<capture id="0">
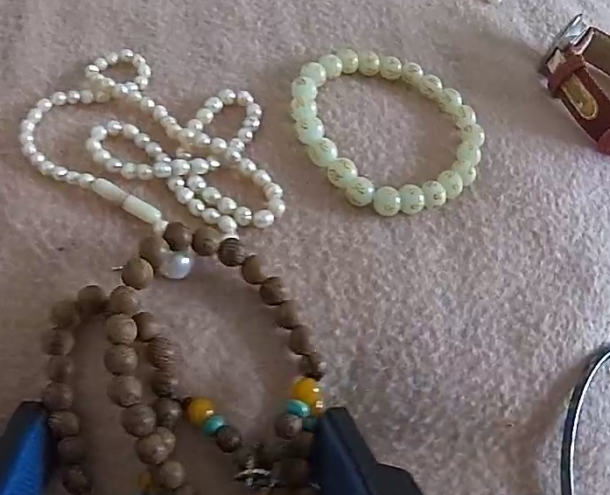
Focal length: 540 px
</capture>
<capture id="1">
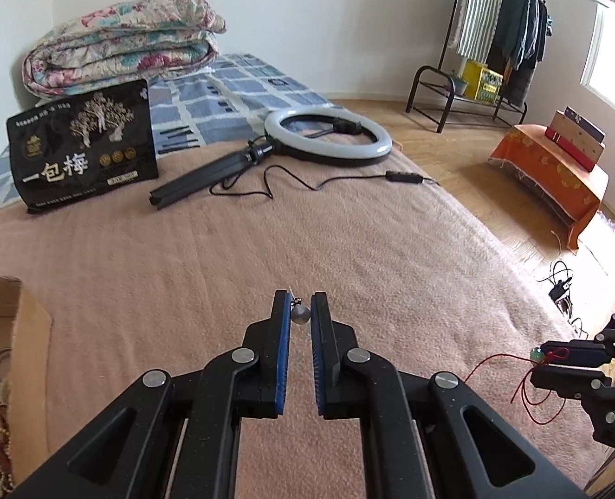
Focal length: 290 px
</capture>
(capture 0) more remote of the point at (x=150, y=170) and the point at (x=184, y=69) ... The point at (x=184, y=69).
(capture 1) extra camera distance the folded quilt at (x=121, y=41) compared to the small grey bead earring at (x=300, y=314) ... 47.1 cm.
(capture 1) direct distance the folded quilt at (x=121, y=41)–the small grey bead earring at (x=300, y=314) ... 102.9 cm.
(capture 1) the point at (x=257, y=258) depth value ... 30.8 cm.
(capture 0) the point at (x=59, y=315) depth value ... 11.1 cm.
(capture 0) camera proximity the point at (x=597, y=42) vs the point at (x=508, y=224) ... The point at (x=508, y=224).
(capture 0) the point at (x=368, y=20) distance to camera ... 18.0 cm.
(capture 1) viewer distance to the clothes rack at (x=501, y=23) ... 119.0 cm.
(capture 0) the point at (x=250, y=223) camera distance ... 13.4 cm.
